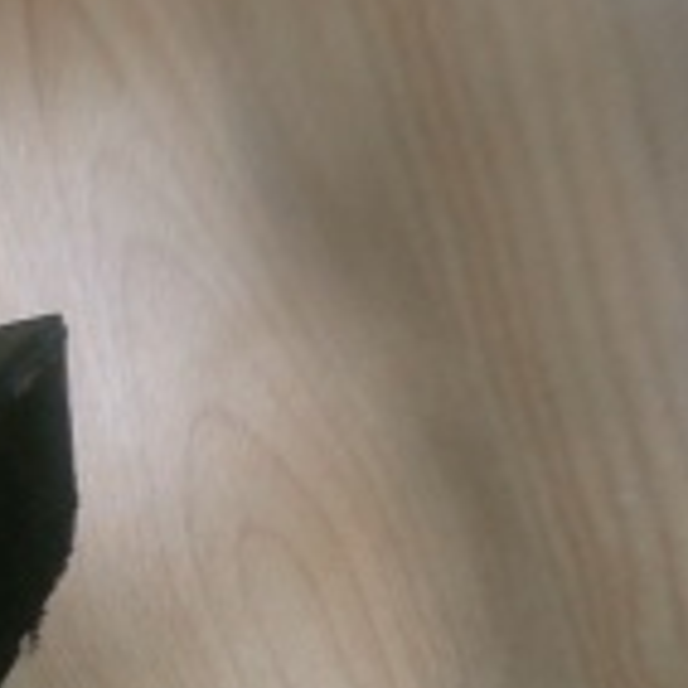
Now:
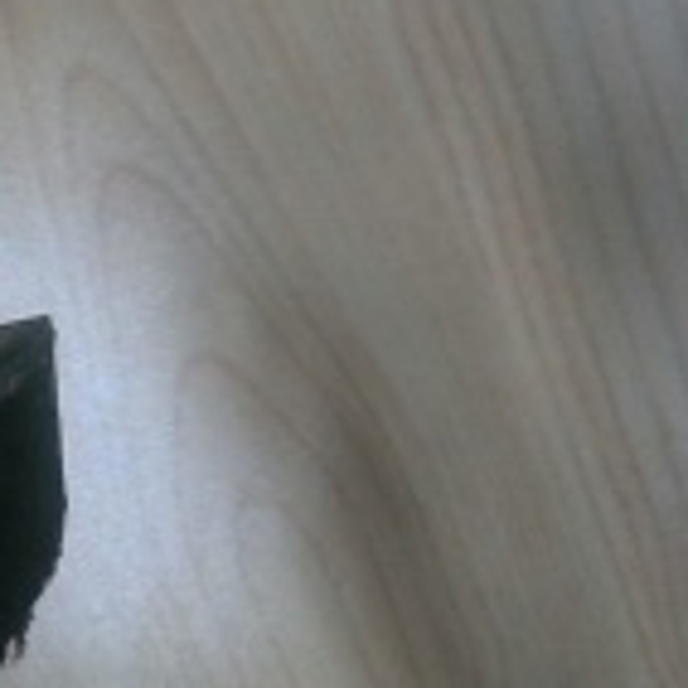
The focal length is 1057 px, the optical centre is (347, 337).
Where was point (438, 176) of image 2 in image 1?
[421, 257]
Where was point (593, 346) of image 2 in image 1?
[553, 407]
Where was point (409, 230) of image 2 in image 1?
[394, 303]
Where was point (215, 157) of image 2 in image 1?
[225, 235]
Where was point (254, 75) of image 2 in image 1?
[260, 163]
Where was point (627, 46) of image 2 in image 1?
[594, 144]
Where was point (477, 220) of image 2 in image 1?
[454, 296]
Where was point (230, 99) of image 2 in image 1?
[238, 184]
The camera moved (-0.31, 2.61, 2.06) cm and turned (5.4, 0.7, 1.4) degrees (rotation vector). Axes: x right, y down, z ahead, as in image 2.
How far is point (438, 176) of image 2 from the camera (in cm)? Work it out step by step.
In image 1: (421, 257)
Lens distortion: small
With the camera's turn undone = (421, 257) rotated by (-5.4, -0.7, -1.4) degrees = (407, 355)
Shift in y = 355 − 176 = 179 px
Pixels from centre = 355 − 337 = 18 px
Depth = (focal length × move down − pixels from centre × move ahead) / shift = (1057 × 2.61 − 18 × 2.06) / 179 = (2758.77 − 37.08) / 179 = 2721.69 / 179 = 15.2 cm
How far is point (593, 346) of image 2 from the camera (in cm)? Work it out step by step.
In image 1: (553, 407)
Lens distortion: small
With the camera's turn undone = (553, 407) rotated by (-5.4, -0.7, -1.4) degrees = (545, 503)
Shift in y = 503 − 346 = 157 px
Pixels from centre = 503 − 337 = 166 px
Depth = (focal length × move down − pixels from centre × move ahead) / shift = (1057 × 2.61 − 166 × 2.06) / 157 = (2758.77 − 341.96) / 157 = 2416.81 / 157 = 15.4 cm
